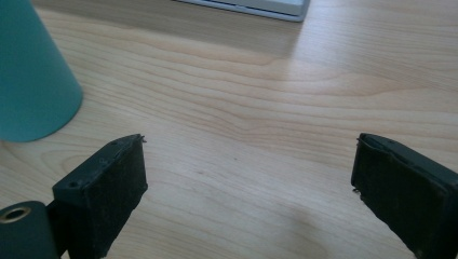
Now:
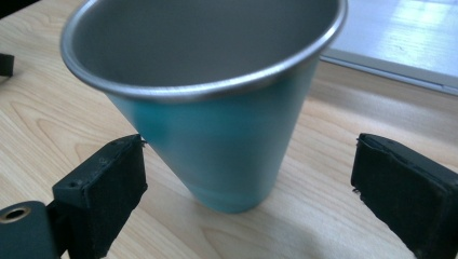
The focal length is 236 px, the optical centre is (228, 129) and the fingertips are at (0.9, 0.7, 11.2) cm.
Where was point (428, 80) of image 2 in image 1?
[219, 1]
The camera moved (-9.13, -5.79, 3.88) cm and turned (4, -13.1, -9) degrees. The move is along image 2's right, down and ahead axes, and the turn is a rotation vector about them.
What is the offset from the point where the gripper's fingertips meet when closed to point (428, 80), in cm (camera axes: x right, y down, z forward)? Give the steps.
In image 1: (219, 1)
Lens distortion: small
Corrected for the turn = (219, 1) rotated by (-4, 13.1, 9) degrees = (292, 23)
Shift in x = 292 − 428 = -136 px
Pixels from centre = 292 − 228 = 64 px
Depth = (focal length × move right − pixels from centre × move ahead) ÷ shift = (236 × (-9.13) − 64 × 3.88) ÷ (-136) = (-2154.68 − 248.32) ÷ (-136) = -2403 ÷ (-136) = 17.7 cm
Right of the camera ≈ 15.2 cm
Down from the camera ≈ -3.7 cm
From the fingertips = (right, down, depth) − fingertips = (15.2, -3.7, 17.7) − (0.9, 0.7, 11.2) = (14.3, -4.4, 6.5) cm
Between the fingers? no
